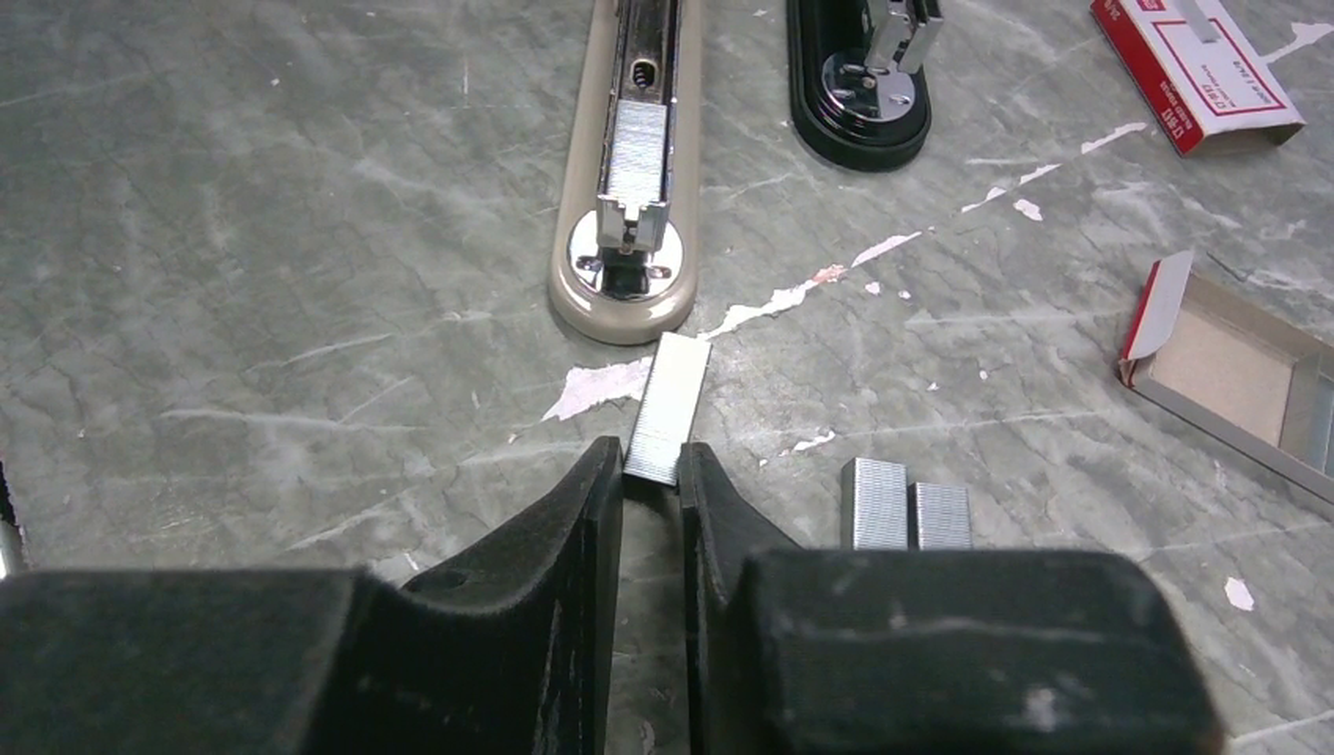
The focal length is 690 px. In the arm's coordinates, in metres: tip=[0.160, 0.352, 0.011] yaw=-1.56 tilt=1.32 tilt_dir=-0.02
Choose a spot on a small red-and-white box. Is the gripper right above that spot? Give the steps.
Small red-and-white box: pixel (1219, 103)
Going straight down, the gripper lands at: (652, 460)
Gap right in the image ≈ 0.176 m
Gap up in the image ≈ 0.121 m
Image right, in the arm's axes = (cos(yaw), sin(yaw)) = (cos(-1.56), sin(-1.56)) = (0.011, -1.000)
Image up, in the arm's axes = (-sin(yaw), cos(yaw)) = (1.000, 0.011)
Move = gap right × image right + gap up × image up = 0.176 × (0.011, -1.000) + 0.121 × (1.000, 0.011) = (0.123, -0.175) m
Target = tip + move = (0.160, 0.352) + (0.123, -0.175) = (0.283, 0.177) m
Distance to move = √(0.123² + (-0.175)²) = 0.214 m
Lined up (within 0.02 m)? 0.214 ≥ 0.02, so no
